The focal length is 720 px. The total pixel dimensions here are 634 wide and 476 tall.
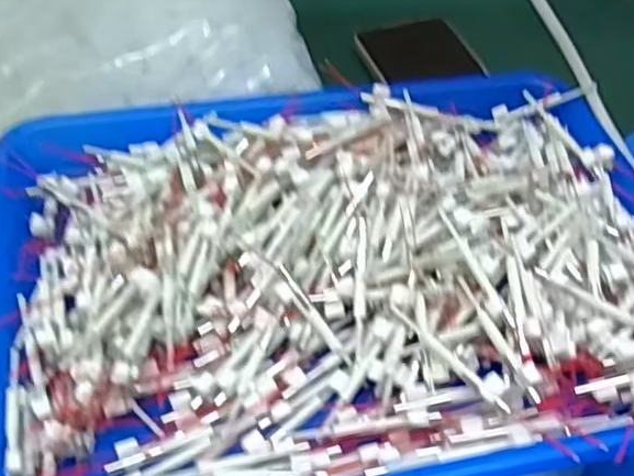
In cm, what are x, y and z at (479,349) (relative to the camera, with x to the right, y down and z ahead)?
(7.2, 5.0, 31.4)

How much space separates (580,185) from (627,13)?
336mm

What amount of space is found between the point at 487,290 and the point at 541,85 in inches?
6.77

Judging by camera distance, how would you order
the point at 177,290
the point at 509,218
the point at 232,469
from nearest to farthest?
the point at 232,469 < the point at 177,290 < the point at 509,218

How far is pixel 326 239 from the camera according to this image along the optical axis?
13.38 inches

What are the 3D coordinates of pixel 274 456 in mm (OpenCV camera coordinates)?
(-17, 87, 279)

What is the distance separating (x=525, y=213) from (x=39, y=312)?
0.227m

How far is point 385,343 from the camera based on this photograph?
0.304 m

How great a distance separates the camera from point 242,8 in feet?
1.468

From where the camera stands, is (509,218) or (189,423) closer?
(189,423)

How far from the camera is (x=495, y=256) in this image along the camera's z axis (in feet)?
1.052

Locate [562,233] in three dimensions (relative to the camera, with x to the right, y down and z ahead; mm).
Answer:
(113, -1, 332)

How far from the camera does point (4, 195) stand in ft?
1.180

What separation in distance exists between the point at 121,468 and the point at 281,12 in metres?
0.296

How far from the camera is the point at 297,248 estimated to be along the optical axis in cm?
33.3

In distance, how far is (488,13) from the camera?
590mm

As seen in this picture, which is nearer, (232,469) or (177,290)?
(232,469)

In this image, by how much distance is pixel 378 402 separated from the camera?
298mm

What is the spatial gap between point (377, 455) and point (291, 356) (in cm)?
5.8

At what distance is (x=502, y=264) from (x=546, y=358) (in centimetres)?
4.6

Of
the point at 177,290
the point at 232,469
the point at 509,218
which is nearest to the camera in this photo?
the point at 232,469

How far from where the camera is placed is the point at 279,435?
0.291 m
